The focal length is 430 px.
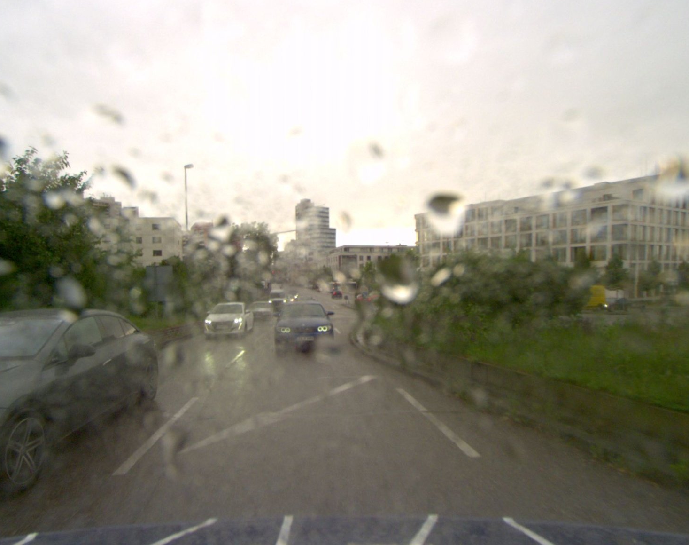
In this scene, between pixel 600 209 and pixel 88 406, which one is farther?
pixel 600 209

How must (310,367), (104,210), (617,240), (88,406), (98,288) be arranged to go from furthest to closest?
(617,240)
(98,288)
(104,210)
(310,367)
(88,406)

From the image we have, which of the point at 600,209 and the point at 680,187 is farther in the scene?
the point at 680,187

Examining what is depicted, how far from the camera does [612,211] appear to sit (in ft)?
262

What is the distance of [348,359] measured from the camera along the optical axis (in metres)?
11.1

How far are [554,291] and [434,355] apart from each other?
264 centimetres

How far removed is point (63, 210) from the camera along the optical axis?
1274cm

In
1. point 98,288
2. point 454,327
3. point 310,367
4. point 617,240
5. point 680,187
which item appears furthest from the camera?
point 680,187

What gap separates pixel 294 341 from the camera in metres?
12.3

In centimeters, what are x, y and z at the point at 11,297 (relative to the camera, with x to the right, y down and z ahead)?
(-966, 71, 1123)

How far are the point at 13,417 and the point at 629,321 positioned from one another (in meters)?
7.22

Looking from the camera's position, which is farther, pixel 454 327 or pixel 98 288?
pixel 98 288

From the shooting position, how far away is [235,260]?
46.0 meters

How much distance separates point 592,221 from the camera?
82227mm

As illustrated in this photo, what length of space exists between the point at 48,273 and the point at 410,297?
12.7 metres

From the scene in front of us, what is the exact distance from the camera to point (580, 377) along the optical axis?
218 inches

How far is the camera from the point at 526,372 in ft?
19.9

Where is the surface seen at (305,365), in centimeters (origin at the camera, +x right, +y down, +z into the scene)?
(-102, 238, 1069)

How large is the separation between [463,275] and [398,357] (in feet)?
8.92

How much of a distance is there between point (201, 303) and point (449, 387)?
2490cm

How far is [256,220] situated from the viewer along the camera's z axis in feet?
159

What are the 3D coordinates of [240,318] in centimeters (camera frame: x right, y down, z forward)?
(-436, 191, 1716)

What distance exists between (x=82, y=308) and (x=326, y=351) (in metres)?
8.41
